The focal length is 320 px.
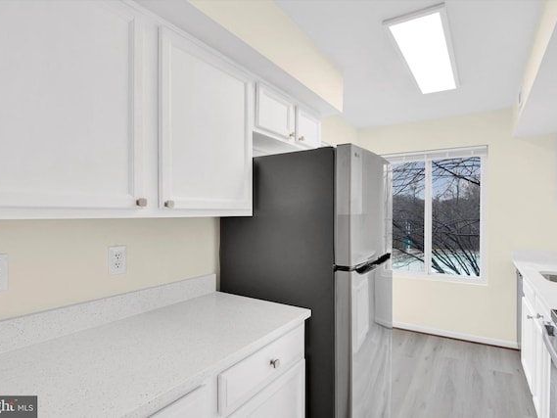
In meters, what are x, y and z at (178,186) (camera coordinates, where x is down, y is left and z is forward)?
(-0.09, 0.39, 1.27)

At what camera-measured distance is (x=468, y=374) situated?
267cm

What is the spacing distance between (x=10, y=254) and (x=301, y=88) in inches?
62.4

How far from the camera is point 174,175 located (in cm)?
125

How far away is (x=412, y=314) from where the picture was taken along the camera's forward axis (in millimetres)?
3677

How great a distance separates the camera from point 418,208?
3820 millimetres

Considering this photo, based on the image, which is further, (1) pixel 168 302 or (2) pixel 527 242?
(2) pixel 527 242

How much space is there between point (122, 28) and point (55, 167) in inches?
20.9

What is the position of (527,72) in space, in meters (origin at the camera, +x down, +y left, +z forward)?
(-0.92, -1.68, 2.12)

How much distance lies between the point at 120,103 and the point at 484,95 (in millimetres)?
3050

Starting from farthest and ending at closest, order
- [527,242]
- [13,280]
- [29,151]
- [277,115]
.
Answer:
[527,242], [277,115], [13,280], [29,151]

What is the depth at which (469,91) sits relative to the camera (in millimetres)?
2763

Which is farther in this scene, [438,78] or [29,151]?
[438,78]

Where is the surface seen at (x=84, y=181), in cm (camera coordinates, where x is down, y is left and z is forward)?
(-8, 59, 97)

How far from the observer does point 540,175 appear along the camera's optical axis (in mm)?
3046

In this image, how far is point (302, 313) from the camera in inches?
57.3

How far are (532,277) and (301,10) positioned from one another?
234cm

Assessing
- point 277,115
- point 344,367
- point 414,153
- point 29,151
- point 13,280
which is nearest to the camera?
point 29,151

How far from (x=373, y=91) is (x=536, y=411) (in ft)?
8.56

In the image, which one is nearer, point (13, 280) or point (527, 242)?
point (13, 280)

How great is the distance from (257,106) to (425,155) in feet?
9.03

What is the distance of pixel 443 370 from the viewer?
2.73m

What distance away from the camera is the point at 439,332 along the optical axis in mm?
3506
